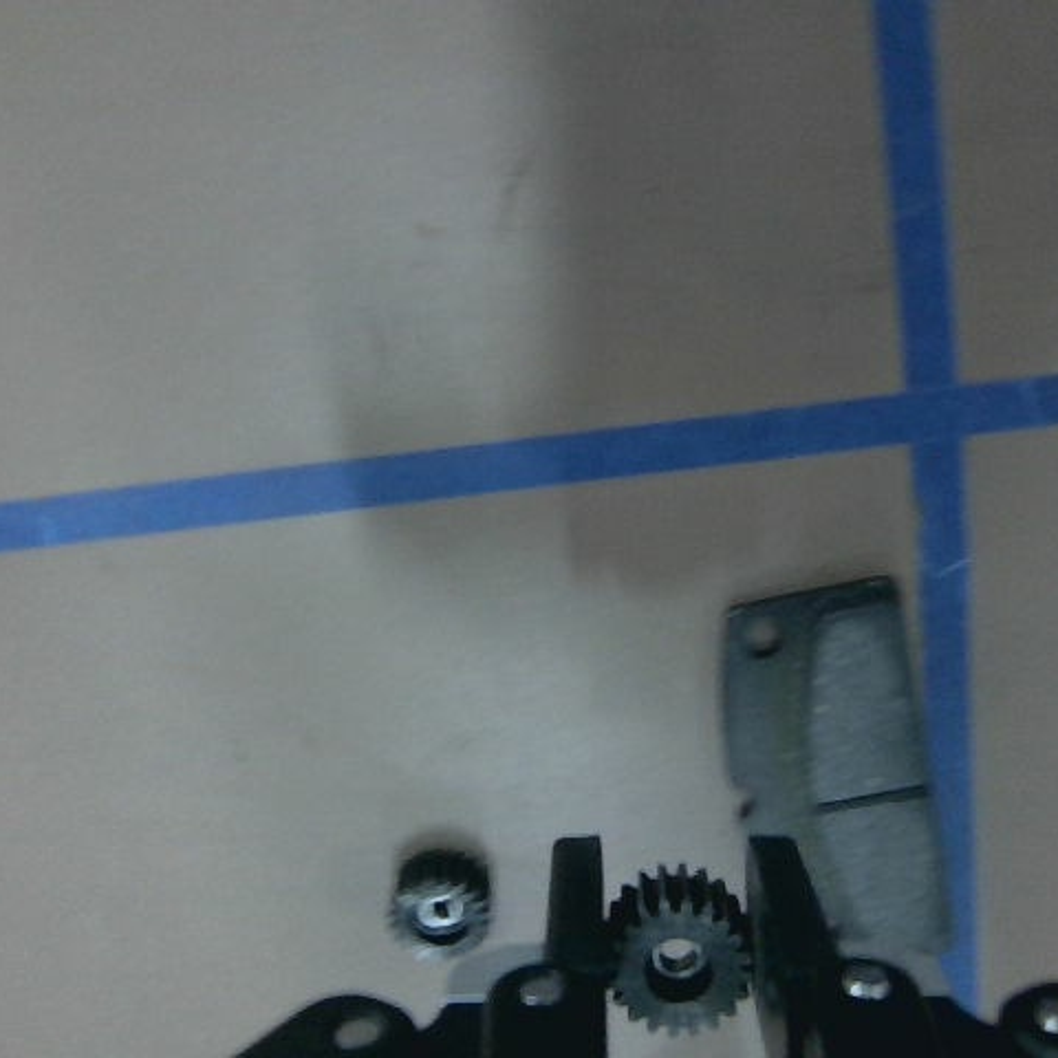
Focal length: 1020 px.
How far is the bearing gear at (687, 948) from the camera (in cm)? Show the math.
Physical span ~ 1.6 cm
Endpoints: (617, 953), (745, 945)
Span in pixels = sqrt((745 - 617)**2 + (953 - 945)**2) = 128 px
Distance = focal length * physical span / span in pixels = 1020 * 1.6 / 128 = 12.8 cm
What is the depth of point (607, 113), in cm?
17.5
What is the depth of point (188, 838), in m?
0.22
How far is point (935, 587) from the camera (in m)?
0.21
